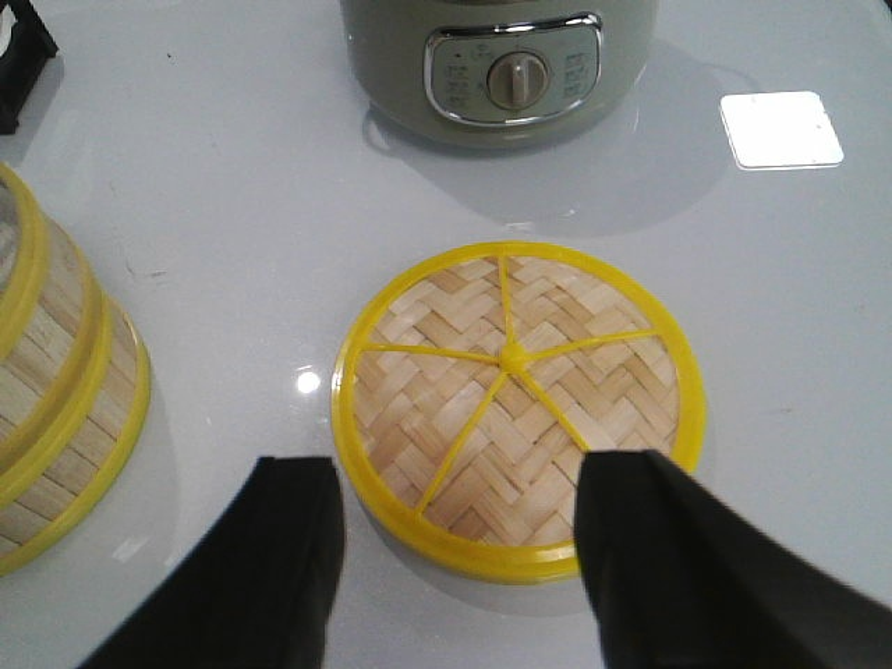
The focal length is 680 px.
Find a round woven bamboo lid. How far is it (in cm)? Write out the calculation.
Pixel: (509, 358)
Edges: (379, 520), (640, 287)
Span in the image = sqrt((640 - 379)^2 + (520 - 287)^2) = 350 px
True span ≈ 21.8 cm
Distance = focal length * true span / span in the image = 680 * 21.8 / 350 = 42.4 cm
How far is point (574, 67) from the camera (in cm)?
46.6
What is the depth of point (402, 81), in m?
0.495
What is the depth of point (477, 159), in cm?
54.7
